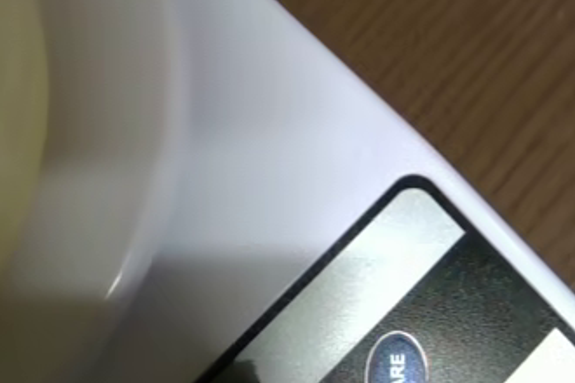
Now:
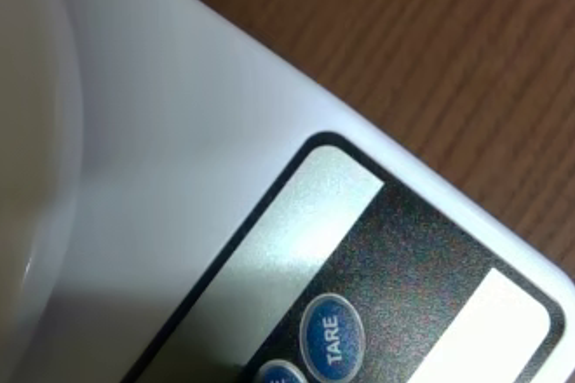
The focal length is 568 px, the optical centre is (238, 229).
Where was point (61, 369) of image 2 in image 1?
[128, 371]
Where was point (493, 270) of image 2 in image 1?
[556, 330]
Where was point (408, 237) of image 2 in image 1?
[481, 287]
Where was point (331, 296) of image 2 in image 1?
[402, 334]
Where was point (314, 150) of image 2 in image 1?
[403, 191]
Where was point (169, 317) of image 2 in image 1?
[242, 334]
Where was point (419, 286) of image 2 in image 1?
[484, 336]
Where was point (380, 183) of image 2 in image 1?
[461, 232]
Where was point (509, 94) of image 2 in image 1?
out of view
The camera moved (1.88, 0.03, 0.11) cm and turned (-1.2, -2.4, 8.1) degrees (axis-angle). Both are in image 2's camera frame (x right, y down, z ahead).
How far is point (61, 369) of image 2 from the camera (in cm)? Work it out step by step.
Match in image 1: (128, 371)
Lens distortion: small
Without the rotation = (128, 371) rotated by (1.2, 2.4, -8.1) degrees = (173, 370)
Parallax in x = 173 - 61 = 112 px
Pixels from centre = 173 - 238 = -65 px
Depth = (focal length * move right - pixels from centre * move ahead) / parallax = (568 * 1.88 - (-65) * 0.11) / 112 = (1067.84 - (-7.15)) / 112 = 1074.99 / 112 = 9.6 cm
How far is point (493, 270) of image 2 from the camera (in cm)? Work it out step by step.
Match in image 1: (556, 330)
Lens distortion: small
Without the rotation = (556, 330) rotated by (1.2, 2.4, -8.1) degrees = (598, 272)
Parallax in x = 598 - 493 = 105 px
Pixels from centre = 598 - 238 = 360 px
Depth = (focal length * move right - pixels from centre * move ahead) / parallax = (568 * 1.88 - 360 * 0.11) / 105 = (1067.84 - 39.6) / 105 = 1028.24 / 105 = 9.8 cm
